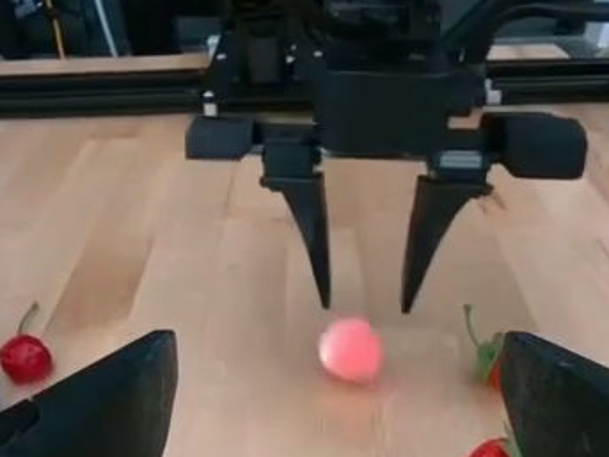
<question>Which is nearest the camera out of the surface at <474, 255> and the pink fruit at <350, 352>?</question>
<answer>the pink fruit at <350, 352></answer>
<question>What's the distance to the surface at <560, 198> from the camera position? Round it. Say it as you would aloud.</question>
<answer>forty-four centimetres</answer>
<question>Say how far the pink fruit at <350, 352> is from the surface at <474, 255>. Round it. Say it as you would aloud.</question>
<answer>fourteen centimetres</answer>
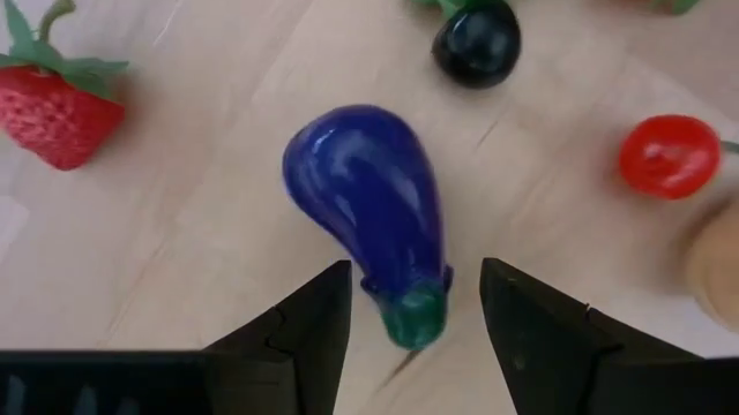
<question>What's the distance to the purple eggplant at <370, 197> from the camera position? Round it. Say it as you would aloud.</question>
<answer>nine centimetres</answer>
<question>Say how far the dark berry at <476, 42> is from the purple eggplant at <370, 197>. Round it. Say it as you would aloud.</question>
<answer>five centimetres</answer>
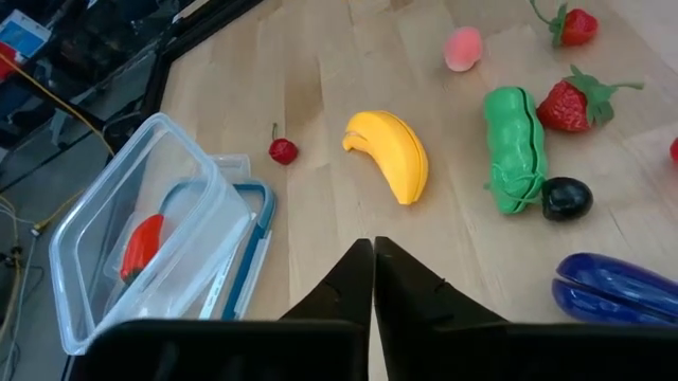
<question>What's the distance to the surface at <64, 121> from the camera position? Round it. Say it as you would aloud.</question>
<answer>three hundred thirty-seven centimetres</answer>
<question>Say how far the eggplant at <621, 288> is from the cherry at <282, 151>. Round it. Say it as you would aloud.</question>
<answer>twenty-six centimetres</answer>
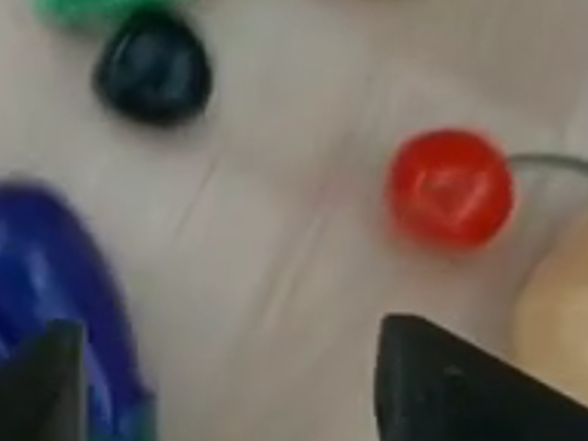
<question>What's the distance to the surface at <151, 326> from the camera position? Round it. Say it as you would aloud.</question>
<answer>twenty-one centimetres</answer>
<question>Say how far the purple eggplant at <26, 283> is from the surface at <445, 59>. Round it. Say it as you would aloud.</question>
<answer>eleven centimetres</answer>
